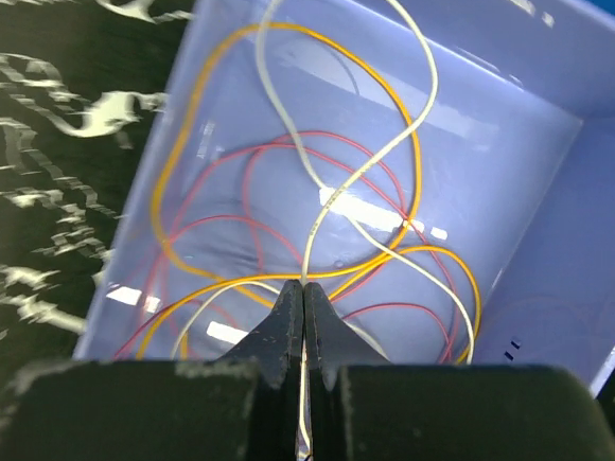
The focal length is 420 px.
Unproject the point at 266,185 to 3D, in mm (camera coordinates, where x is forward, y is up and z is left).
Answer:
(189, 20, 19)

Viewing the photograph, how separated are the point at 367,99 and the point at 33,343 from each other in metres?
0.197

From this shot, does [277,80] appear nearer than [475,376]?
No

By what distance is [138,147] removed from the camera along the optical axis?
0.612ft

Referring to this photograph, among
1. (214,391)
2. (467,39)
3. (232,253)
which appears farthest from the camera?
(232,253)

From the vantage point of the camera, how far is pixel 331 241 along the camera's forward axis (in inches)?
7.72

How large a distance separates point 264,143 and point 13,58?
11.2cm

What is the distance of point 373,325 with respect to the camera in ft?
0.676

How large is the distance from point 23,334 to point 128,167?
0.098m

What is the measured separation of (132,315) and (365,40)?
16.3 centimetres

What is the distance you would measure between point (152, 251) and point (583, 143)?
0.204 m

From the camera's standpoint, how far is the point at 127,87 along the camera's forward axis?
181 mm

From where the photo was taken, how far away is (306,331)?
3.94 inches

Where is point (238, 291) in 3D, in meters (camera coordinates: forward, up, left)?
(0.197, -0.029, 0.033)

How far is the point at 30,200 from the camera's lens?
188mm

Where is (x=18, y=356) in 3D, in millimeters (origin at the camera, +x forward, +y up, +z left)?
(201, -62, 142)

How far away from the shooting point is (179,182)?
0.182 m

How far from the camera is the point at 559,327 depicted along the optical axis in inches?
6.36

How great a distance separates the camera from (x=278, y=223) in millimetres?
193

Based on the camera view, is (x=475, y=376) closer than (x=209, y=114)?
Yes

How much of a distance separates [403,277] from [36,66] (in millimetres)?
189

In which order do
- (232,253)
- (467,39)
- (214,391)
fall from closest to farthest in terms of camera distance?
(214,391) → (467,39) → (232,253)

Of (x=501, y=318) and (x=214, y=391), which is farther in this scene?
(x=501, y=318)
